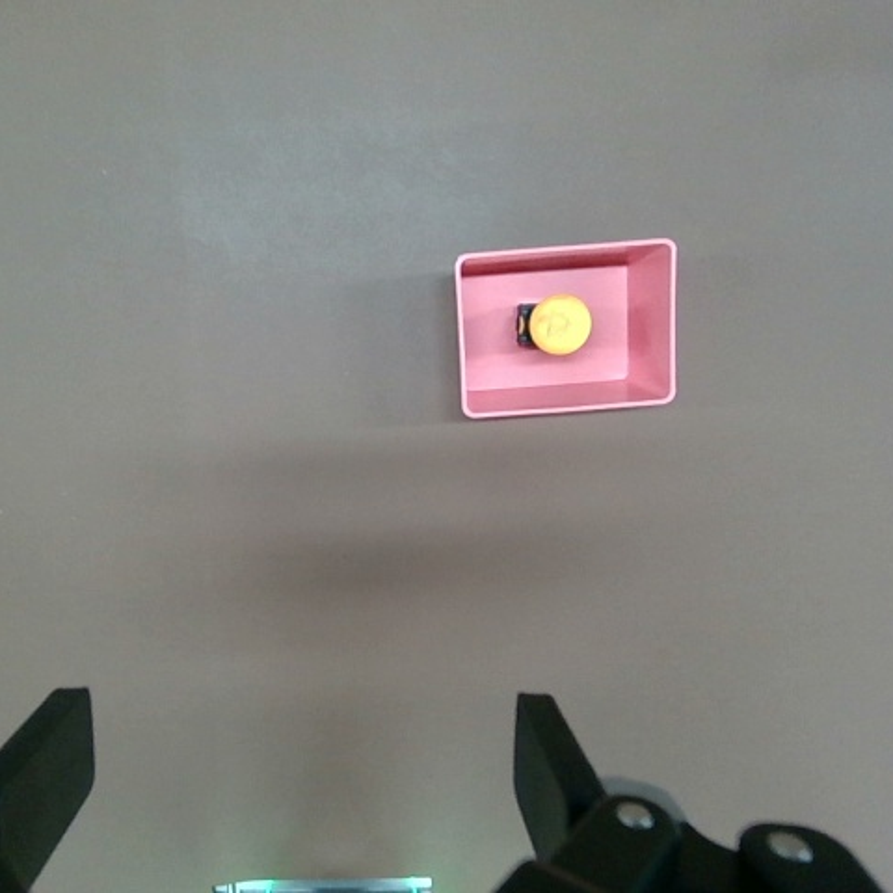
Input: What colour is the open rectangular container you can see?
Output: The container is pink.
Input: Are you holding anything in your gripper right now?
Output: No, my gripper is open and isn't holding anything.
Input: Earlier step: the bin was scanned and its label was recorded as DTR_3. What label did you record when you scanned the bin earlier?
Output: The label I recorded was DTR_3.
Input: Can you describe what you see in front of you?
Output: I see a plain grey surface with an open rectangular container on it, and a small object with a round top sits inside. Two dark gripper fingers show at the lower edge, along with part of a shiny, greenish-lit object at the bottom.
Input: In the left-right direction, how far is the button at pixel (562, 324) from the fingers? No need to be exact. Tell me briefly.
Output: Close to 15 cm right.
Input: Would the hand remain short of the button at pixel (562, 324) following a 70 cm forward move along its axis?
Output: No
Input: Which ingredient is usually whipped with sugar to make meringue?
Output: Egg whites
